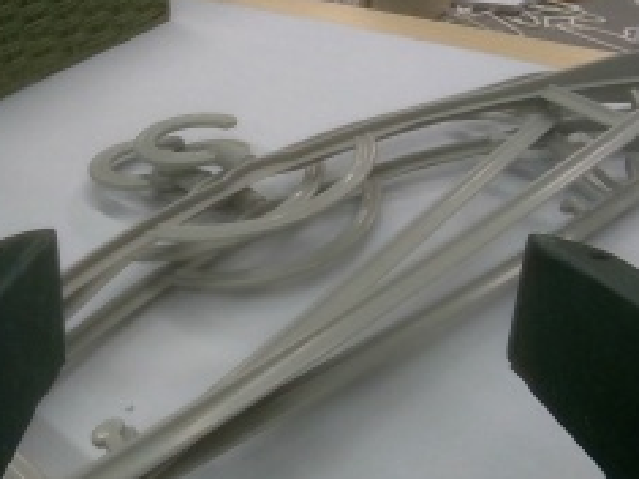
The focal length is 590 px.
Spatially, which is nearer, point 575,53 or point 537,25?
point 575,53

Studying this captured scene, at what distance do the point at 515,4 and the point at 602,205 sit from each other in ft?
6.835

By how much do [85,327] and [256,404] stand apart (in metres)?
0.080

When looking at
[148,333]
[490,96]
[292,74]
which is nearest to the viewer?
[148,333]

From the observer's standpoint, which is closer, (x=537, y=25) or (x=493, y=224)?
(x=493, y=224)

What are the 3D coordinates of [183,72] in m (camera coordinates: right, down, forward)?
(-0.102, -0.126, 0.431)

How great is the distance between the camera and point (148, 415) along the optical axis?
0.212 meters

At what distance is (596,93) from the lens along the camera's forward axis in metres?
0.325

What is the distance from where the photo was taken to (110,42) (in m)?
0.463

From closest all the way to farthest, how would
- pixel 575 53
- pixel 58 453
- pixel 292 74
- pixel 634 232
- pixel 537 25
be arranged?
pixel 58 453, pixel 634 232, pixel 292 74, pixel 575 53, pixel 537 25

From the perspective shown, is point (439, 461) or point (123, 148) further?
point (123, 148)

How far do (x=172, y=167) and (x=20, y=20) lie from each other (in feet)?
0.635

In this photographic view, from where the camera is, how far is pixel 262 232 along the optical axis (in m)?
0.273

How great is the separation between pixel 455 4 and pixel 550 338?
2365 millimetres

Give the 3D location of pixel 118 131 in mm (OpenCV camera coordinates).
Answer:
(-130, -69, 365)

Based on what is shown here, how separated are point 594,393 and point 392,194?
232mm

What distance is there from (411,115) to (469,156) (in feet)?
0.134

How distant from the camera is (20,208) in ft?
0.994

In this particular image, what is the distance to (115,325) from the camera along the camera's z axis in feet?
0.797

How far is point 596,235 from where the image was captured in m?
0.288

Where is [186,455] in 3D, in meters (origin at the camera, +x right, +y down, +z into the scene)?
(-0.042, 0.068, 0.184)

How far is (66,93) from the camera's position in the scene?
1.335ft

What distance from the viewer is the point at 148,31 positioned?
0.493 metres
